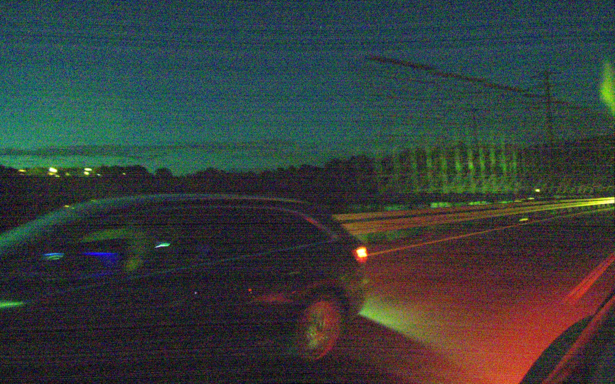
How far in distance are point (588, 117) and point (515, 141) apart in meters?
25.8

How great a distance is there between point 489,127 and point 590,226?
33489 millimetres

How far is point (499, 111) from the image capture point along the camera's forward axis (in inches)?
1831

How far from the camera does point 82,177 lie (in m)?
4.74

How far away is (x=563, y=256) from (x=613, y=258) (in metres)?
0.87

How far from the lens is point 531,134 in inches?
1963

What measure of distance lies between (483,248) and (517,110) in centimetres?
5439

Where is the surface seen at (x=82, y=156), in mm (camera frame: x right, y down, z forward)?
(-3289, -455, 4742)

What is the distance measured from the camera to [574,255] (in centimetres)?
736

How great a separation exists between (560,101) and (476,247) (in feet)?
198

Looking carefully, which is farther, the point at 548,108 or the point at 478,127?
the point at 548,108

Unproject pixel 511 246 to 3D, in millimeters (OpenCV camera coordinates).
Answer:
(5561, 1498, 8491)

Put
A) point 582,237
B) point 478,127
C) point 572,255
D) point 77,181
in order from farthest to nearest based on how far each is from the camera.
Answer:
1. point 478,127
2. point 582,237
3. point 572,255
4. point 77,181

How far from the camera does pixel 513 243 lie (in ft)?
29.3

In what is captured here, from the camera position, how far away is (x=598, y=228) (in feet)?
41.9

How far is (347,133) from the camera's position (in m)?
36.4

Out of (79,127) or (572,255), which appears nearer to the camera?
(79,127)

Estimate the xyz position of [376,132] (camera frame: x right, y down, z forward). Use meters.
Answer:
(7.42, -5.45, 32.46)

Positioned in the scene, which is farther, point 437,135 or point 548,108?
point 548,108

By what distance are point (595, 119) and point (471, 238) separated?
2787 inches

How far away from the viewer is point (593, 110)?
59366mm

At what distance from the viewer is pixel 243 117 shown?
2.54 m

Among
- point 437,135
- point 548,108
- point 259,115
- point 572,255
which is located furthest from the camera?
point 548,108
